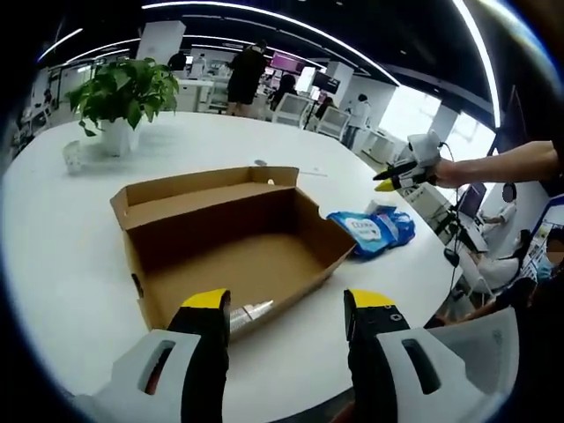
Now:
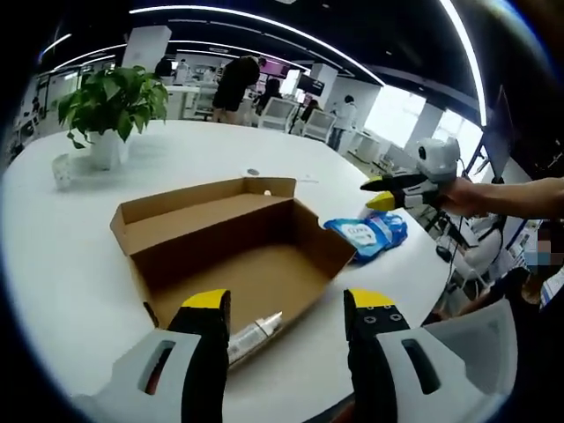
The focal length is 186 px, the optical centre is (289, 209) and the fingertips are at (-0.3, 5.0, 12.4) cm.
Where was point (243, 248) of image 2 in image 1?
[243, 233]
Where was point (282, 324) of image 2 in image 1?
[272, 310]
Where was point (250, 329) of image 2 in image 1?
[237, 314]
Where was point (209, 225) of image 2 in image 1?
[207, 206]
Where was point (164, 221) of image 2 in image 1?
[167, 203]
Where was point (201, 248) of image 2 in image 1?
[199, 230]
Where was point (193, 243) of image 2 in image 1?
[191, 224]
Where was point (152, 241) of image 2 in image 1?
[151, 218]
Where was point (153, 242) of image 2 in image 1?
[152, 219]
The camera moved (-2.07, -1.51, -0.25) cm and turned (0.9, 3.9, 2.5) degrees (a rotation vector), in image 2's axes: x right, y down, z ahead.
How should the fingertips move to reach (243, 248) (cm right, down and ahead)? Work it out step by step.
Same point in image 1: (243, 233)
Lens distortion: small
Without the rotation = (243, 233) rotated by (-0.9, -3.9, -2.5) degrees = (230, 239)
Disparity in x = 230 - 243 = -13 px
Pixels from centre = 230 - 289 = -59 px
Depth = (focal length * move right - pixels from centre * move ahead) / disparity = (186 * (-2.07) - (-59) * (-0.25)) / (-13) = (-385.02 - 14.75) / (-13) = -399.77 / (-13) = 30.8 cm
Right of the camera ~ -7.8 cm
Down from the camera ~ 6.6 cm
From the fingertips = (right, down, depth) - fingertips = (-7.8, 6.6, 30.8) - (-0.3, 5.0, 12.4) = (-7.5, 1.6, 18.4) cm
Would the fingertips close on that exact spot? no
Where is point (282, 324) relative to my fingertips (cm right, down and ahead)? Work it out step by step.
Same point in image 1: (272, 310)
Lens distortion: noticeable, but triangulation still works here
Without the rotation = (272, 310) rotated by (-0.9, -3.9, -2.5) degrees = (264, 316)
Disparity in x = 264 - 282 = -18 px
Pixels from centre = 264 - 289 = -25 px
Depth = (focal length * move right - pixels from centre * move ahead) / disparity = (186 * (-2.07) - (-25) * (-0.25)) / (-18) = (-385.02 - 6.25) / (-18) = -391.27 / (-18) = 21.7 cm
Right of the camera ~ -0.9 cm
Down from the camera ~ 15.6 cm
From the fingertips = (right, down, depth) - fingertips = (-0.9, 15.6, 21.7) - (-0.3, 5.0, 12.4) = (-0.6, 10.6, 9.3) cm
Would the fingertips close on that exact spot? no
